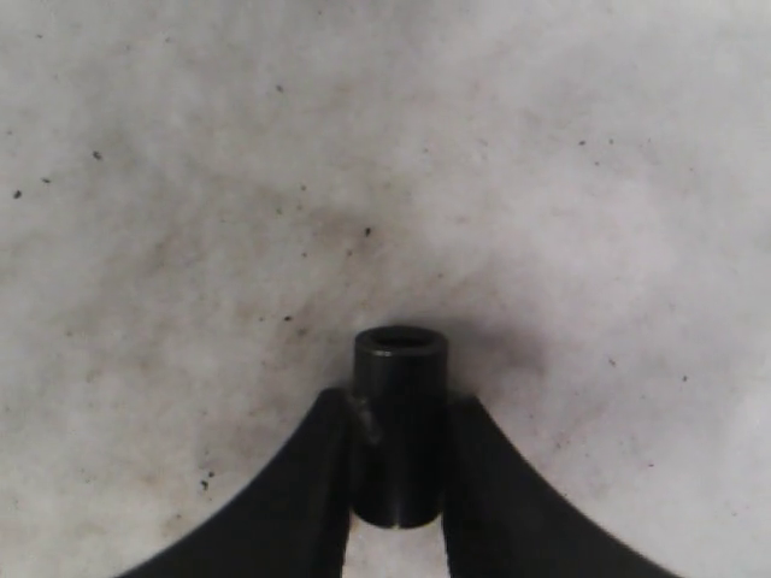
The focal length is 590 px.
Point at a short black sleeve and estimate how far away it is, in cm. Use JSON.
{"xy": [400, 453], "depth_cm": 10.3}
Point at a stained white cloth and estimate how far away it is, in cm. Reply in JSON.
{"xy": [241, 180], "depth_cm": 11.4}
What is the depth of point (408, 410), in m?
0.102
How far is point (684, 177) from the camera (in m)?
0.121
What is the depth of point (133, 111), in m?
0.110
